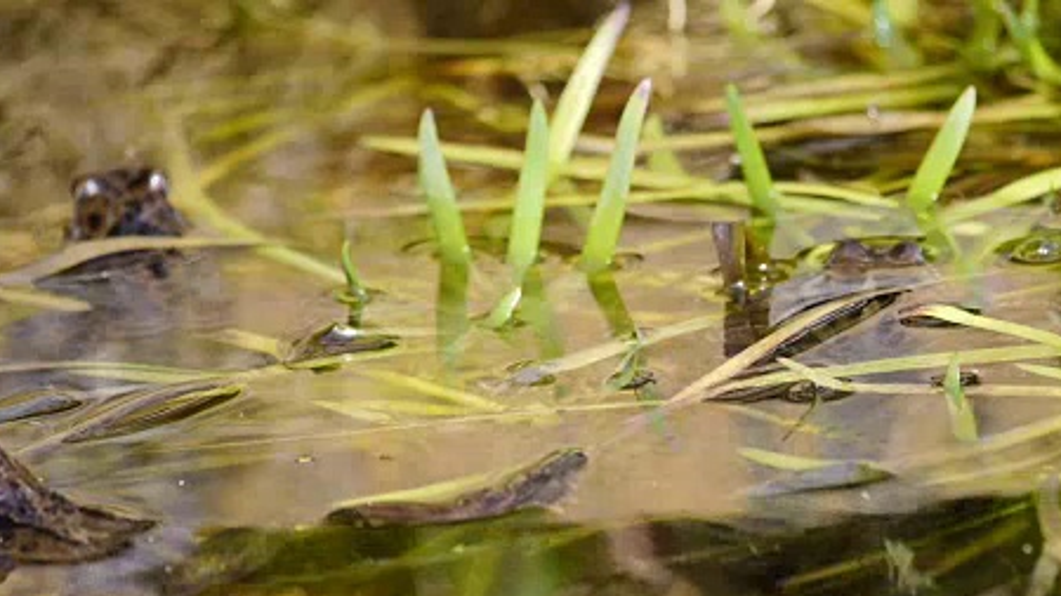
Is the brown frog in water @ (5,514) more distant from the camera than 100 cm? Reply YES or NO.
NO.

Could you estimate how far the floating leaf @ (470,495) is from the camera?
70.4 cm.

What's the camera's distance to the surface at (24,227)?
94.0 cm.

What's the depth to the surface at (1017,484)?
69.2 cm.

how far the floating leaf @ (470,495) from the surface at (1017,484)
14.4 cm.

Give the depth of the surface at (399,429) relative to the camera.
74.2 cm.

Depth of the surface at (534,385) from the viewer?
76.6 cm.

